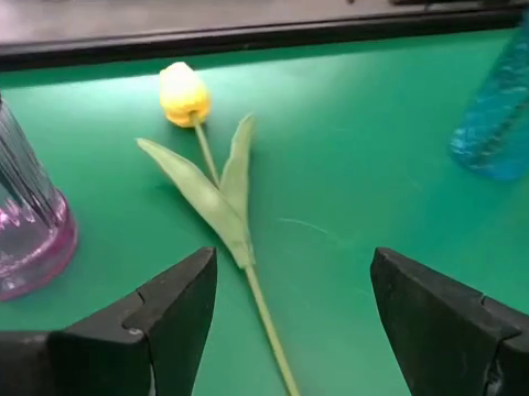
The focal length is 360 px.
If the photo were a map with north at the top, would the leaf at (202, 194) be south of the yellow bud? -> yes
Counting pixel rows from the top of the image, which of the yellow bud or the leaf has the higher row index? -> the leaf
